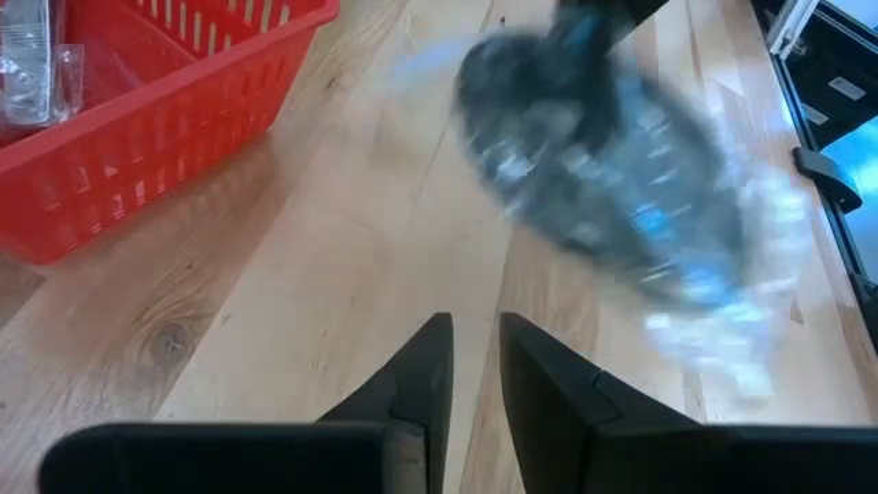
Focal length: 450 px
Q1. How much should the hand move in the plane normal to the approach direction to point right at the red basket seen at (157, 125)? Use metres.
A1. 0.078 m to the left, 0.048 m up.

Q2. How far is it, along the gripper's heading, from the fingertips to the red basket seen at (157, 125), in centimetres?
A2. 1.2 cm.

